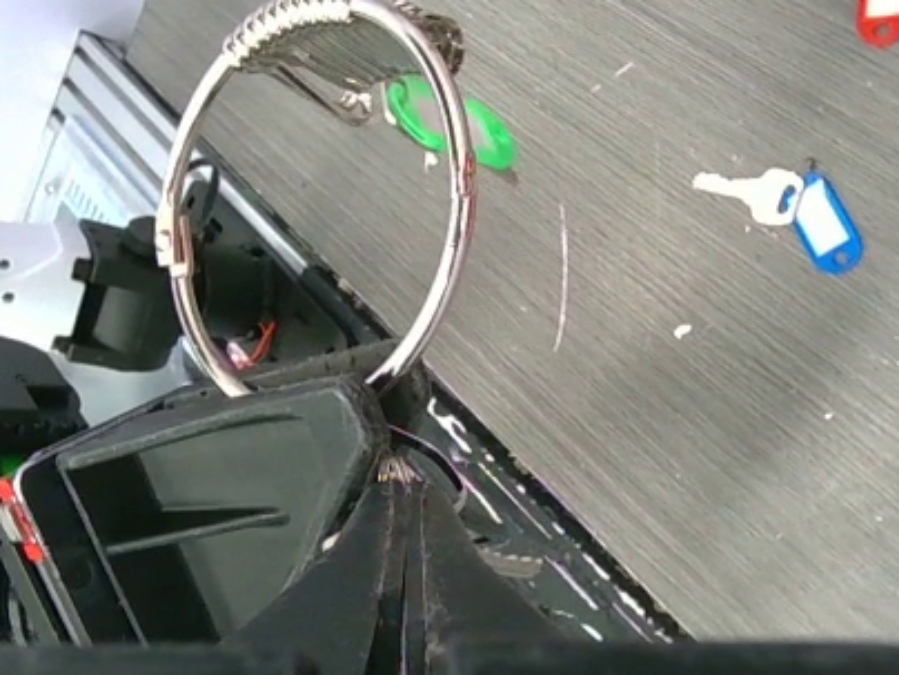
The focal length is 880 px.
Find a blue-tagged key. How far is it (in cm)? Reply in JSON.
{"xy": [824, 228], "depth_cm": 38.9}
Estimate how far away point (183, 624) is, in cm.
19.8
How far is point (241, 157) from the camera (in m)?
0.63
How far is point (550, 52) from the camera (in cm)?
47.2
